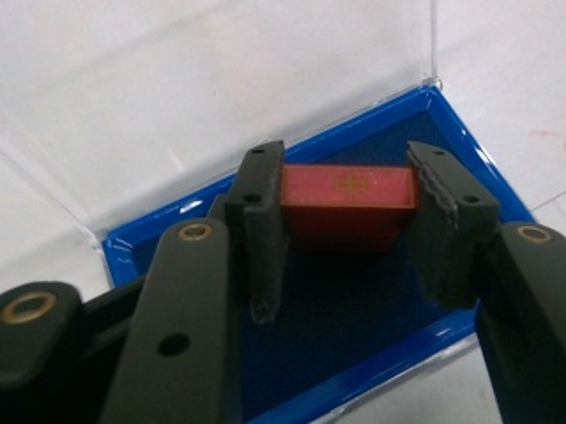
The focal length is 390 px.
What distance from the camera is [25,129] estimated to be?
181 mm

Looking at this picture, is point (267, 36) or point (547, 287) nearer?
point (547, 287)

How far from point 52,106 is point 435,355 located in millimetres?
190

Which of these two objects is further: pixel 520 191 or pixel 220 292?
pixel 520 191

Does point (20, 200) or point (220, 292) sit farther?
point (20, 200)

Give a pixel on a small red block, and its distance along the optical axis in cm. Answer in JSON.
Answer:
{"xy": [347, 200], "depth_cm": 9.5}

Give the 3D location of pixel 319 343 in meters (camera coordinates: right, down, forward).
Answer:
(0.011, 0.040, 0.116)

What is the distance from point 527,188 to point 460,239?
0.08m

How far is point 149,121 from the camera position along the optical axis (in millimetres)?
173

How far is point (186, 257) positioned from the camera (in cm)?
7.2

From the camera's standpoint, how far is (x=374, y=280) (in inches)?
4.73

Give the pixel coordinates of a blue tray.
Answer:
(464, 151)

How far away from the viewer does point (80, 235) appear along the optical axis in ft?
0.52

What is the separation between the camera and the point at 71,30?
7.83 inches

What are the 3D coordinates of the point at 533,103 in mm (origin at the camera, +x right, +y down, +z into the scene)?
(102, -45, 147)

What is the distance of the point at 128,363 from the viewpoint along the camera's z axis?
5.2 centimetres

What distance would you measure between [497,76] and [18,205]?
20.7 centimetres

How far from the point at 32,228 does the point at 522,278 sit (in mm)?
174

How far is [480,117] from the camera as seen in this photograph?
0.15m
